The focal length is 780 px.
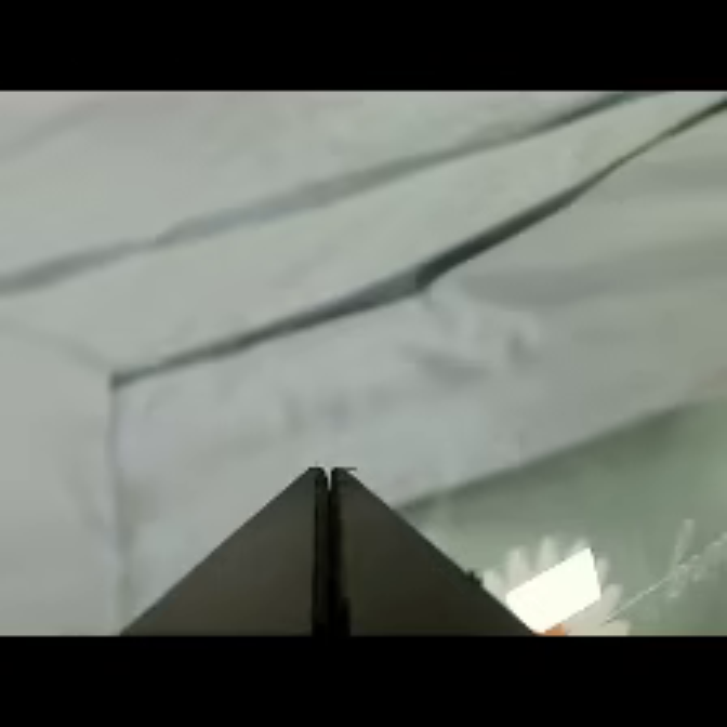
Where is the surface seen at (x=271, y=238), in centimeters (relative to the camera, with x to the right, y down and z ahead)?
(-2.6, -5.4, 30.6)

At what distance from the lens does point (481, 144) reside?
0.36 m

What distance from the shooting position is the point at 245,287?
30.1 centimetres

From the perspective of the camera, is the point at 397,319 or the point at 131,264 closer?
the point at 131,264

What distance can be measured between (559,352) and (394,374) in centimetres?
10.5

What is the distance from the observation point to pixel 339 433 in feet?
1.07

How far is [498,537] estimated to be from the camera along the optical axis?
1.208ft

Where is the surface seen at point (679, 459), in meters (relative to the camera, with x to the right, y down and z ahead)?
(0.192, 0.047, 0.439)

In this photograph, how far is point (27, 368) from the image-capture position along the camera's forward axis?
26.2 centimetres

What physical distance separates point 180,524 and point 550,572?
0.19 m

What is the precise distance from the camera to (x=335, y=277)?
0.32 m

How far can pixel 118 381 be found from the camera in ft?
0.91

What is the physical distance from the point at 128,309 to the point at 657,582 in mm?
320

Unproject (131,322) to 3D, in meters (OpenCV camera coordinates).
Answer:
(-0.074, -0.019, 0.279)

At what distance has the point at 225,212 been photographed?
0.977 feet

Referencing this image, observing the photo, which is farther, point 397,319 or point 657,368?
point 657,368

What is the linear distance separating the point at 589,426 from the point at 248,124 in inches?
9.06

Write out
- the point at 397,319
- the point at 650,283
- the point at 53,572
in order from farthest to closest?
1. the point at 650,283
2. the point at 397,319
3. the point at 53,572

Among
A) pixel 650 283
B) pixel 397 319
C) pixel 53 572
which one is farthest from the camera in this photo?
pixel 650 283

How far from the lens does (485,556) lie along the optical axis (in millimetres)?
364

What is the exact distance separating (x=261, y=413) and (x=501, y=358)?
128 millimetres

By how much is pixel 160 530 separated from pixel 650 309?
29.1cm
